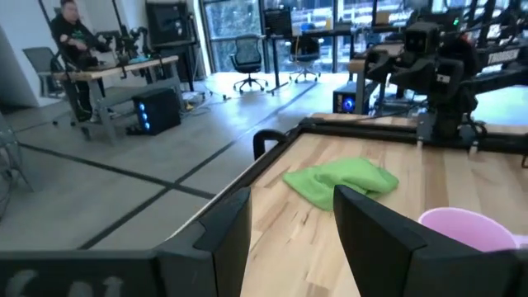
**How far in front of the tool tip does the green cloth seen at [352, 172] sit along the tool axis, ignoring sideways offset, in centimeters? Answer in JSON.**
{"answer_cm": 33.9}

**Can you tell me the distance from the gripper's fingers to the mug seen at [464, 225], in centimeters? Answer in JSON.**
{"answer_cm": 29.9}

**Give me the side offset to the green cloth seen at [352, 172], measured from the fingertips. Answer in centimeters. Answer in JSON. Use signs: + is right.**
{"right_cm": 14.2}

